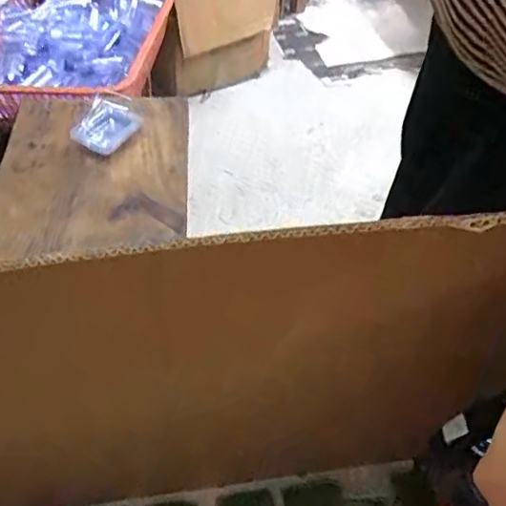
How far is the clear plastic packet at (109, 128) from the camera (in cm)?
79.4
